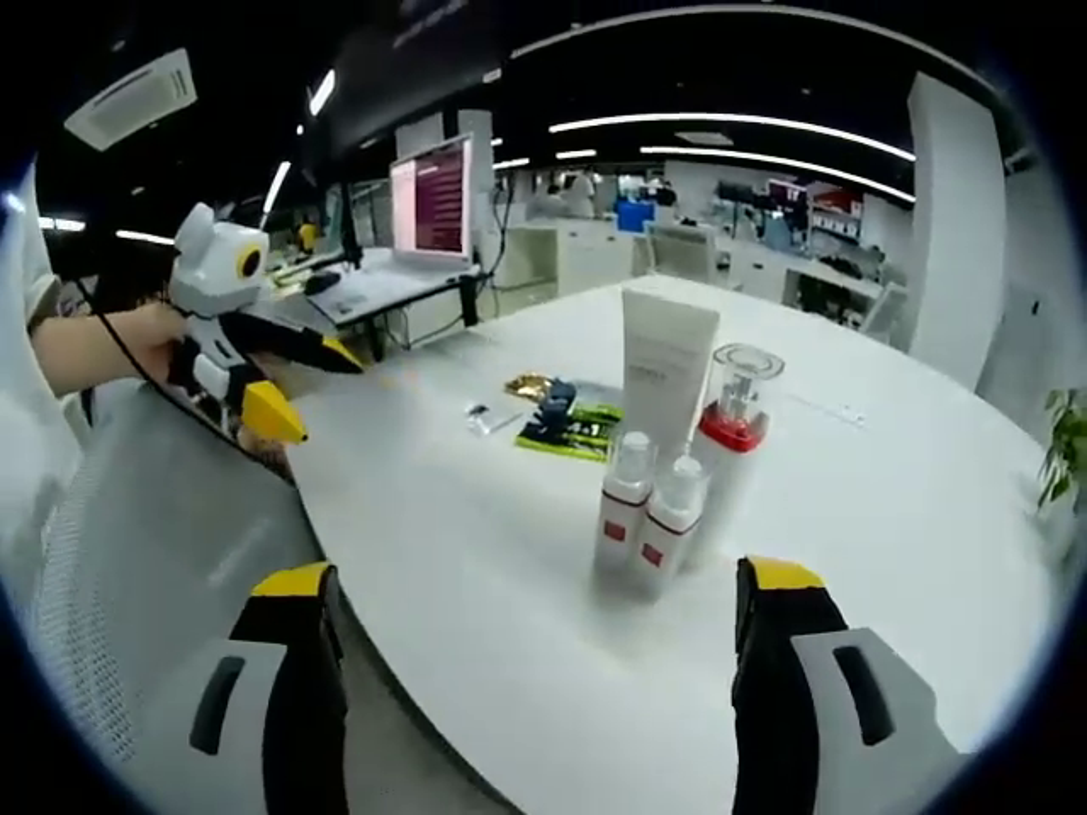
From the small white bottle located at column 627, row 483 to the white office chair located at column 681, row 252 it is 2030 millimetres.
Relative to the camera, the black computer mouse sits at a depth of 627 millimetres.
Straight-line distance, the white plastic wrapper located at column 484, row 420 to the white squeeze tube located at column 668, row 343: 280 millimetres.
